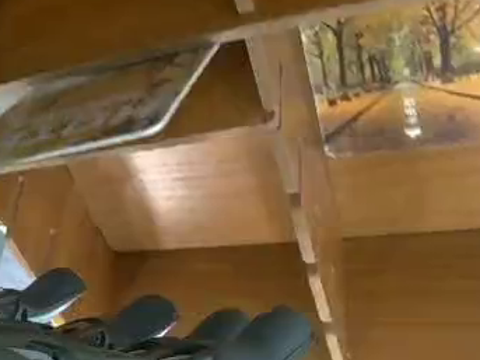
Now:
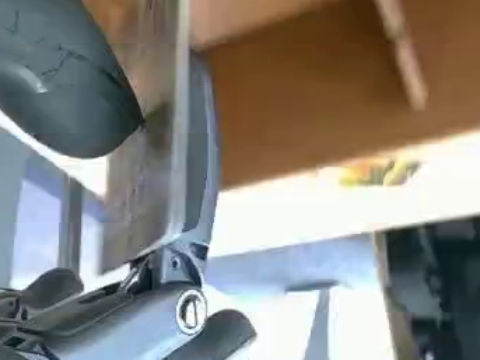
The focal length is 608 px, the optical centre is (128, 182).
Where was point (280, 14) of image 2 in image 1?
[237, 249]
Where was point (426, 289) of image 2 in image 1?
out of view
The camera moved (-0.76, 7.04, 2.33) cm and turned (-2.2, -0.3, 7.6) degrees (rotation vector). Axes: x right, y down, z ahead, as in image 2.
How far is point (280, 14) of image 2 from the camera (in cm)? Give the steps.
In image 1: (237, 249)
Lens distortion: small
Corrected for the turn = (237, 249) rotated by (2.2, 0.3, -7.6) degrees = (246, 210)
Parallax in y = 210 - 14 = 196 px
Pixels from centre = 210 - 182 = 28 px
Depth = (focal length * move down - pixels from centre * move ahead) / parallax = (608 * 7.04 - 28 * 2.33) / 196 = (4280.32 - 65.24) / 196 = 4215.08 / 196 = 21.5 cm
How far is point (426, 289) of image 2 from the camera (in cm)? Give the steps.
In image 1: out of view, so can't triangulate
Estimated depth: about 95.8 cm
